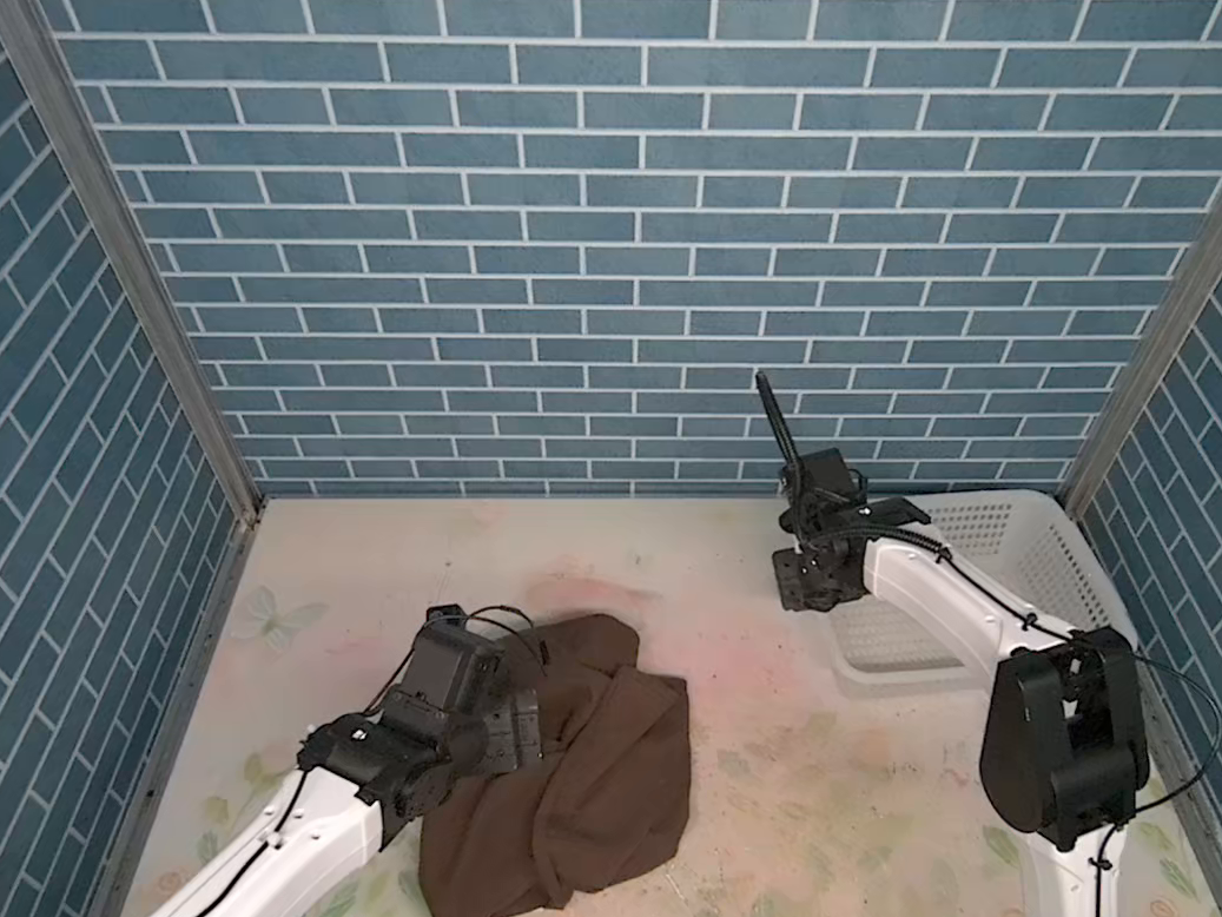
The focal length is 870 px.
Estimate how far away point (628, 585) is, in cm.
112.9
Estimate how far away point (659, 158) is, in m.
0.899
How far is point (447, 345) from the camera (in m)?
1.076
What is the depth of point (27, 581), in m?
0.814
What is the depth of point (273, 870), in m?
0.492
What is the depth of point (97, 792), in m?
0.920
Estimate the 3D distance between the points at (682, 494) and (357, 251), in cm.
52.4
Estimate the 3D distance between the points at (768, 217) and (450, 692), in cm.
64.1
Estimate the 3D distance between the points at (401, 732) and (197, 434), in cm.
72.2
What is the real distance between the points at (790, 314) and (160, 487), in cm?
79.3
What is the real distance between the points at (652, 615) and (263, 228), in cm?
63.1
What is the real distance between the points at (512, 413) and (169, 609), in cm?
49.4
